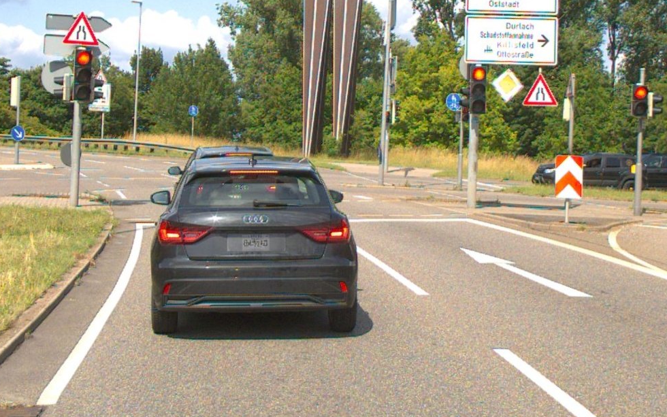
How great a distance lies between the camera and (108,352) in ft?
27.1

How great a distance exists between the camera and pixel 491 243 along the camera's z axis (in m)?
17.4

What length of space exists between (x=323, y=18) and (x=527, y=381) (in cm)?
6125

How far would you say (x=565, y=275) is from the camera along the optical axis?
13395 mm

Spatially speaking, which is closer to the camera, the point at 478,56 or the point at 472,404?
the point at 472,404

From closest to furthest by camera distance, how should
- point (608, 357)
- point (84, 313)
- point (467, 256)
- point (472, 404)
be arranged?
point (472, 404) < point (608, 357) < point (84, 313) < point (467, 256)

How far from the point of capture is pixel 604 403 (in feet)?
22.5

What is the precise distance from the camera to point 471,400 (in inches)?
269

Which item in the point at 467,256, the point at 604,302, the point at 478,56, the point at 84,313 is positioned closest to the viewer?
the point at 84,313

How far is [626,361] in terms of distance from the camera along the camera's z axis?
27.1 feet

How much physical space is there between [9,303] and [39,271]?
7.36 feet

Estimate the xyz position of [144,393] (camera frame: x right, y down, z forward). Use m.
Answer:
(-1.46, 1.36, 8.52)

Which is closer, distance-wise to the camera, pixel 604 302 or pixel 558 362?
pixel 558 362

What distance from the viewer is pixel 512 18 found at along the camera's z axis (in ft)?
87.5

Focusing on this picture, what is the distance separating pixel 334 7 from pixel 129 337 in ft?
196

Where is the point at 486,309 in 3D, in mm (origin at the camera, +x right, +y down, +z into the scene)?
(1448, 906, 10587)

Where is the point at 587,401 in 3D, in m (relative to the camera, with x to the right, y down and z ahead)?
(1.56, 1.13, 6.91)

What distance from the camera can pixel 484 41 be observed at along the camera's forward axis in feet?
87.6

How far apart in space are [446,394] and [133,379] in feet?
6.82

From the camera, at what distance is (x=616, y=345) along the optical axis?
8.99 meters

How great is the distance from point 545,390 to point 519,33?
806 inches

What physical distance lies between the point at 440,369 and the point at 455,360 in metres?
0.37

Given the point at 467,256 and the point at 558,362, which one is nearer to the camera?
the point at 558,362
